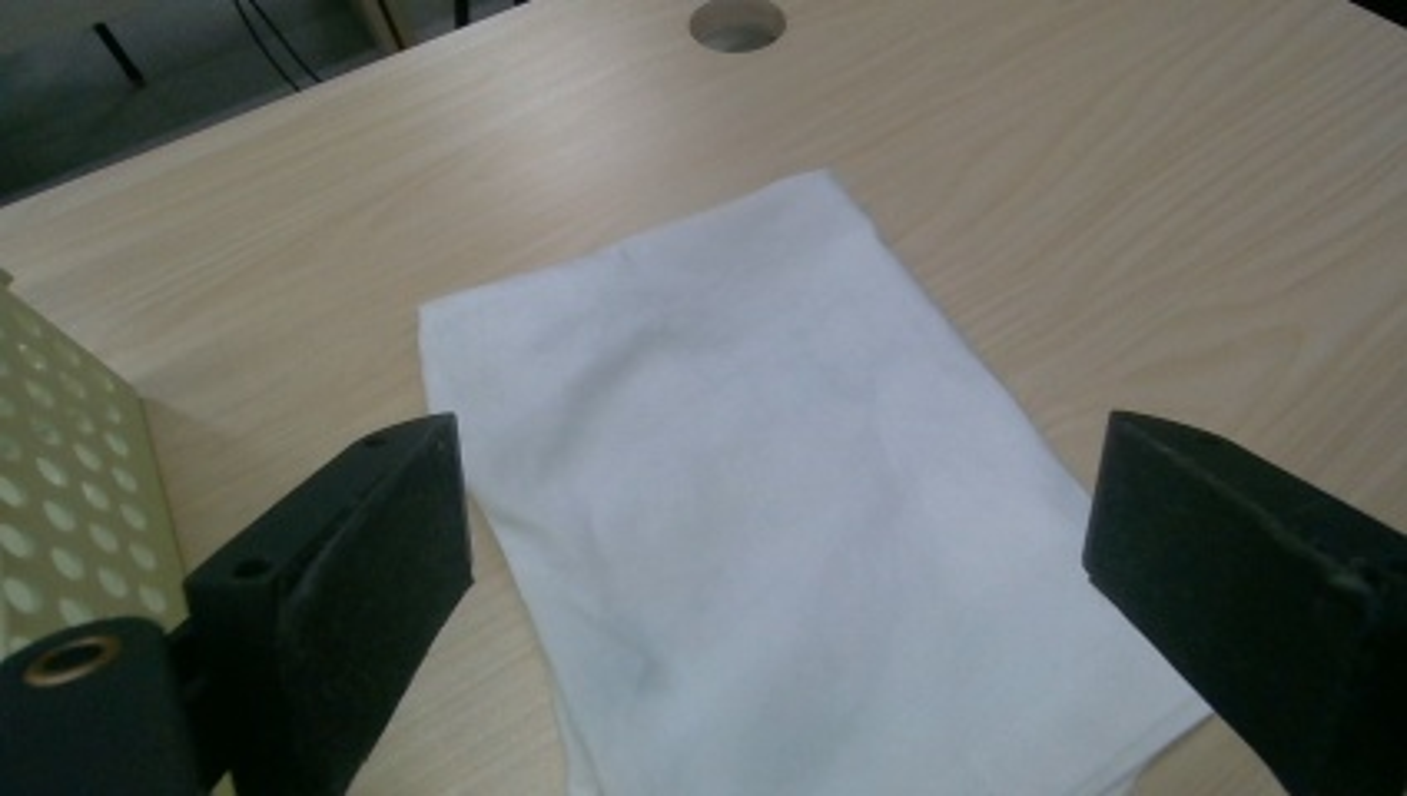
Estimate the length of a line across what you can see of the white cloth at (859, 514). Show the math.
True size: about 16.4 cm
Edge pixels: (539, 630), (1045, 448)
Apparent size = sqrt((1045 - 539)^2 + (630 - 448)^2) = 538 px
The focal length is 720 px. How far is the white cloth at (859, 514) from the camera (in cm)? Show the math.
Depth = focal length * true size / apparent size = 720 * 16.4 / 538 = 21.9 cm
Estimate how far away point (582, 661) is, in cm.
20.0
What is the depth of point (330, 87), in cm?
35.5
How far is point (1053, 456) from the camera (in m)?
0.227
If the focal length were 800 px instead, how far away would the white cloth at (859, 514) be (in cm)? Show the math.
Depth = focal length * true size / apparent size = 800 * 16.4 / 538 = 24.4 cm
